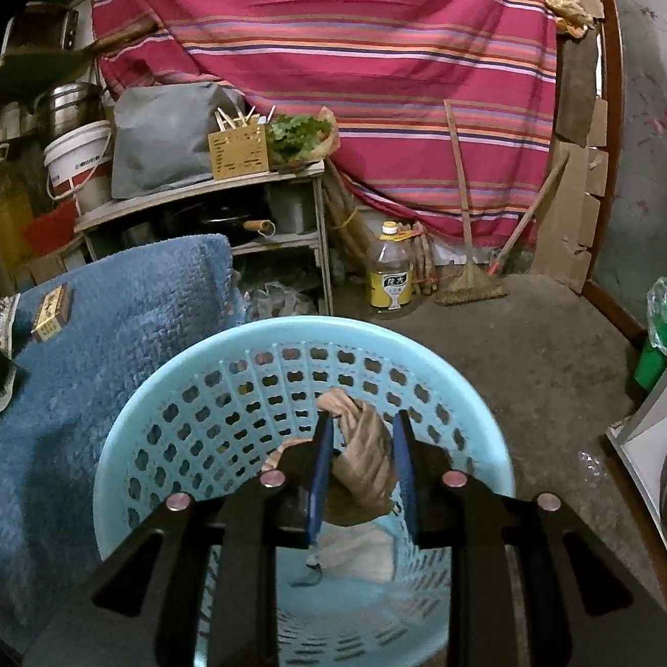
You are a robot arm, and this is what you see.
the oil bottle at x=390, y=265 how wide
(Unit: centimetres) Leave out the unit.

15.5

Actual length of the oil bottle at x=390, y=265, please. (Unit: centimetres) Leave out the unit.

33.9

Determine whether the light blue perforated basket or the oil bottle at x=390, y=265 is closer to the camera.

light blue perforated basket

